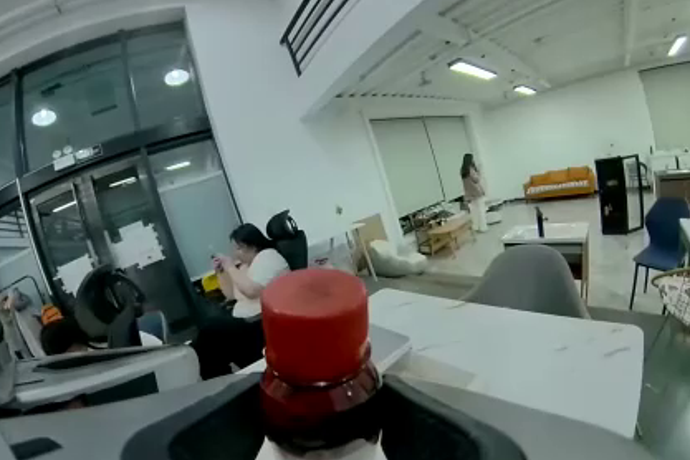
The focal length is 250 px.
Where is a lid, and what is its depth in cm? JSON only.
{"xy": [326, 333], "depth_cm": 5.8}
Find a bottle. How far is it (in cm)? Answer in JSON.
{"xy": [320, 383], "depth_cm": 6.2}
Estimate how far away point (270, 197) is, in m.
2.987
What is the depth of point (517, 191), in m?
5.053
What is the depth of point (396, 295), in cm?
73.9
